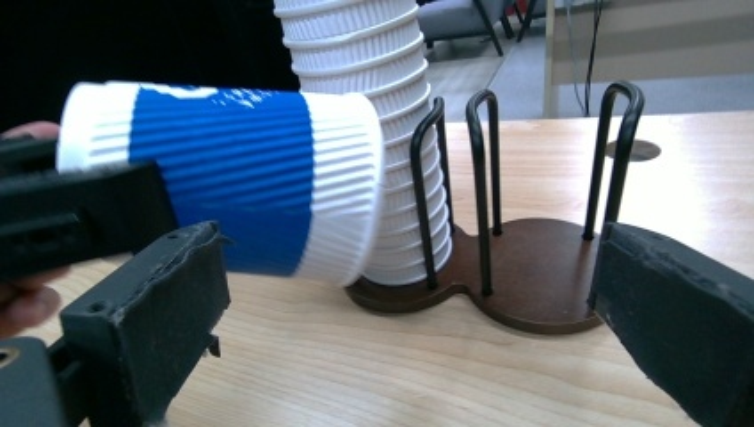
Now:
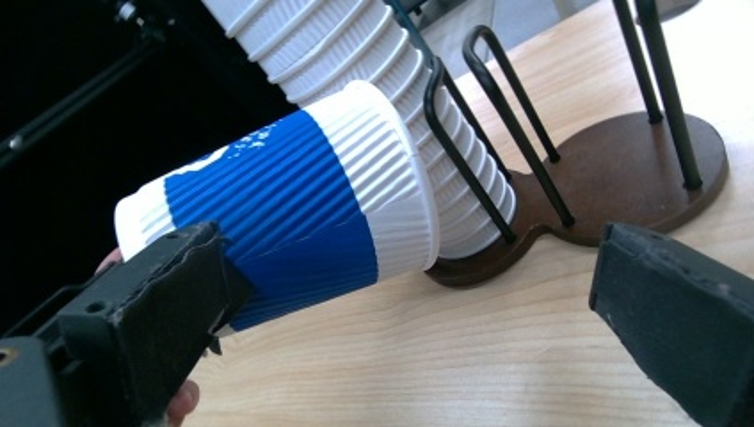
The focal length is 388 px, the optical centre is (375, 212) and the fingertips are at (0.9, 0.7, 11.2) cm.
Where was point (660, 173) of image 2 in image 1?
[574, 283]
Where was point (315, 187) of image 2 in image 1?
[281, 169]
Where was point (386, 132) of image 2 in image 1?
[364, 153]
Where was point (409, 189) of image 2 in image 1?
[361, 211]
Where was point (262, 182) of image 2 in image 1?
[234, 140]
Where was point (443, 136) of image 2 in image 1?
[417, 169]
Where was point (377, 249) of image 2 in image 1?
[308, 249]
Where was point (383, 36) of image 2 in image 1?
[406, 57]
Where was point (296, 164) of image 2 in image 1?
[272, 140]
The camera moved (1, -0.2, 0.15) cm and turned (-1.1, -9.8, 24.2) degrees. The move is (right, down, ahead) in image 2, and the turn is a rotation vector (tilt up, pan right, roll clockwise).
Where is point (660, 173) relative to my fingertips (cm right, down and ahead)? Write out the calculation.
Same point in image 1: (574, 283)
Lens distortion: small, but the parallax is too slight for a reliable depth
Estimated depth ≈ 22.3 cm
Right of the camera ≈ 16.6 cm
Down from the camera ≈ -2.3 cm
From the fingertips = (right, down, depth) − fingertips = (16.6, -2.3, 22.3) − (0.9, 0.7, 11.2) = (15.7, -3.0, 11.1) cm
Between the fingers? no
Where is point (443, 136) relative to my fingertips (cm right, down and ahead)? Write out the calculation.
Same point in image 1: (417, 169)
Lens distortion: small, but the parallax is too slight for a reliable depth
Estimated depth ≈ 21.4 cm
Right of the camera = (x − centre x) × depth ÷ focal length = (443 − 375) × 21.4 ÷ 388 = 3.8 cm
Down from the camera = (y − centre y) × depth ÷ focal length = (136 − 212) × 21.4 ÷ 388 = -4.2 cm
From the fingertips = (right, down, depth) − fingertips = (3.8, -4.2, 21.4) − (0.9, 0.7, 11.2) = (2.9, -4.9, 10.2) cm
Between the fingers? no
